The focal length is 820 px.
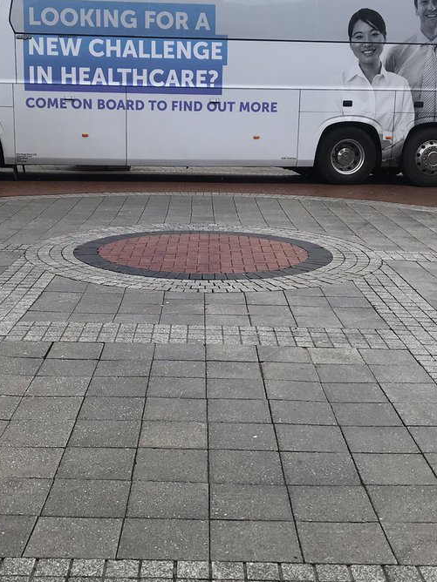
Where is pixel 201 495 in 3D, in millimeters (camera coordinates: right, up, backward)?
(-73, -892, -3556)

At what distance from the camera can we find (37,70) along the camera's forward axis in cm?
1354

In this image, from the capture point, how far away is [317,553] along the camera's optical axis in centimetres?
315

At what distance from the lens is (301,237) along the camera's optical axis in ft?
31.2

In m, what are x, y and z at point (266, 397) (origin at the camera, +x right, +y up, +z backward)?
(0.27, -0.61, -4.67)

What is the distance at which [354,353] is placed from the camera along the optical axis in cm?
550

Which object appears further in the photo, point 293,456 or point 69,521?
point 293,456

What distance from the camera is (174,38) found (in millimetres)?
13780

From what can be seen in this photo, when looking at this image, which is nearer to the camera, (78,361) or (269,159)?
(78,361)

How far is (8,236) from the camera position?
918 centimetres

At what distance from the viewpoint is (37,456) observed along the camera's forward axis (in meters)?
3.87

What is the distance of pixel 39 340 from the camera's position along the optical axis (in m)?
5.56

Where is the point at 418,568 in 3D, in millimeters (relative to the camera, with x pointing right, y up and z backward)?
(745, -1038, -3074)

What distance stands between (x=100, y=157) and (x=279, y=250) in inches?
248

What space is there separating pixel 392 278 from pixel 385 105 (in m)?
7.35

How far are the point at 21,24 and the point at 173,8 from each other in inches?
99.9

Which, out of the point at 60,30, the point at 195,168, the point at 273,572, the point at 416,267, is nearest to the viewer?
the point at 273,572

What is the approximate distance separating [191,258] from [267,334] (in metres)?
2.51

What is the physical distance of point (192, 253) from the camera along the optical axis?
8372 mm

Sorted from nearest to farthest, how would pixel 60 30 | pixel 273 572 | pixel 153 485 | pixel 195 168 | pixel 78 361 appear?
pixel 273 572 → pixel 153 485 → pixel 78 361 → pixel 60 30 → pixel 195 168

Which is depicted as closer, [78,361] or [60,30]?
[78,361]

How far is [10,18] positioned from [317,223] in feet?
21.5

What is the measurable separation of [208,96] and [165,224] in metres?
4.61
